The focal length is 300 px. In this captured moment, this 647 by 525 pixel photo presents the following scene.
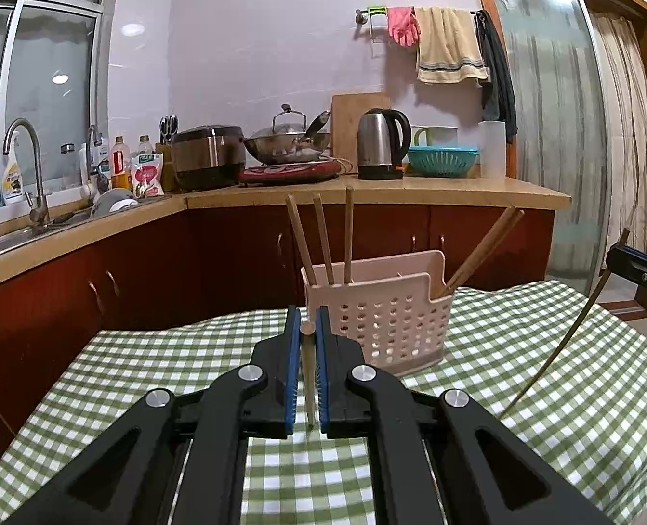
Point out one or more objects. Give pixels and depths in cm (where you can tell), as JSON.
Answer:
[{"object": "pink perforated utensil holder", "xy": [385, 316], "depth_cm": 32.6}, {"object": "light wooden chopstick", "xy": [309, 379]}, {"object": "green checked tablecloth", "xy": [139, 379], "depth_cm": 34.9}, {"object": "glass door", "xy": [563, 123]}, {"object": "L-shaped counter", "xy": [356, 194]}]

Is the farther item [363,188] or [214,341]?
[363,188]

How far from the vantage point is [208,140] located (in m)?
0.924

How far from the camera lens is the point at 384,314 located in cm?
32.5

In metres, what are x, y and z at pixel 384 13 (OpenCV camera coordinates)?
(0.278, -1.039, 0.906)

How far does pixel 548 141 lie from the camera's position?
1176 mm

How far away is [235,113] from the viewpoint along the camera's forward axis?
4.243 ft

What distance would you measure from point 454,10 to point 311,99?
2.582ft

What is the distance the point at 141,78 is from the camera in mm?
1123

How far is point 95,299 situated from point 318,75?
48.08 inches

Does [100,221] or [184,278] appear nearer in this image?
[100,221]

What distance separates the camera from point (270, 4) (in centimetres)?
104.0

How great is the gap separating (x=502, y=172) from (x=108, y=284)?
126.7 centimetres

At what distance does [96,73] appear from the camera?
91.3 centimetres

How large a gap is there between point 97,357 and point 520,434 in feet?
2.038

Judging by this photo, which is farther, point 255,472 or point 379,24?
point 379,24

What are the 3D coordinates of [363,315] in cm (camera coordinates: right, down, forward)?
(4.5, 5.9, 32.3)

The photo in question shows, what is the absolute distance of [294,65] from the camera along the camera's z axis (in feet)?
3.762
